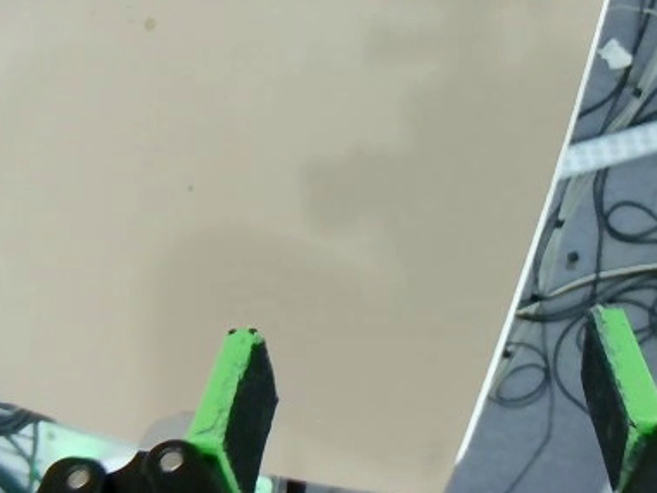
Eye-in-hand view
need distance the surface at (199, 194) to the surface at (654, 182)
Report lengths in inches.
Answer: 48.0
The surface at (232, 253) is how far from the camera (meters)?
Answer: 0.352
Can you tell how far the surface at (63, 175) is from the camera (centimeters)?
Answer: 33.8
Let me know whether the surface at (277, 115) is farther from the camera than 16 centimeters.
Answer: yes
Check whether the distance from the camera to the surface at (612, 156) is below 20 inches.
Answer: no
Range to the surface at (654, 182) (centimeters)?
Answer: 125.9
